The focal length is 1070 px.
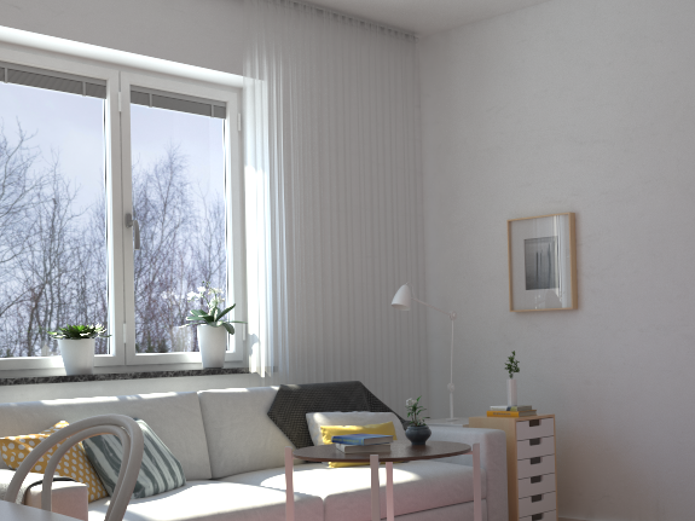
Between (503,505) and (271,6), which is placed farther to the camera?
(271,6)

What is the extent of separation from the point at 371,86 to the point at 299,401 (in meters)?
1.98

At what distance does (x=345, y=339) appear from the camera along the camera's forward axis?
5949 mm

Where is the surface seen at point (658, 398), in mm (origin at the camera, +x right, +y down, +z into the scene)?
(1586, 702, 5347)

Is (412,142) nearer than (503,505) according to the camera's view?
No

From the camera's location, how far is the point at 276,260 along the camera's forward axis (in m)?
5.64

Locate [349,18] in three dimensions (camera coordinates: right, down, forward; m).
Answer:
(0.02, -1.36, 6.15)

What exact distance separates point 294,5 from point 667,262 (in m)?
2.40

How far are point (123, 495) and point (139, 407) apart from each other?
9.66 feet

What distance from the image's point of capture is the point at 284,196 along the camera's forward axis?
18.8 feet

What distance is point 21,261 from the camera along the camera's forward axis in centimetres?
504

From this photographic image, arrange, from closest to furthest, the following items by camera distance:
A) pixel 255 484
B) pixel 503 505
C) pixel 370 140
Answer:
pixel 255 484 < pixel 503 505 < pixel 370 140

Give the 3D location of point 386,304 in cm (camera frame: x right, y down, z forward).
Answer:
(22, 25, 617)

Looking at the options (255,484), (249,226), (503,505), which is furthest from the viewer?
(249,226)

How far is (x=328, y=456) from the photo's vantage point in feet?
11.5

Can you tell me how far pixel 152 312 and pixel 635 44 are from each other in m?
2.84

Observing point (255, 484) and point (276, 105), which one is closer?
point (255, 484)

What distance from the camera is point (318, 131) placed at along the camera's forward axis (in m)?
5.90

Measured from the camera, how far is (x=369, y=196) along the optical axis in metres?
6.14

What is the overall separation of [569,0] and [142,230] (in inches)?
102

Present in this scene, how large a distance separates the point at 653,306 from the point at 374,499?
8.47 feet

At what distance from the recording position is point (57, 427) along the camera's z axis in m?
4.35

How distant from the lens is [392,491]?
399 cm
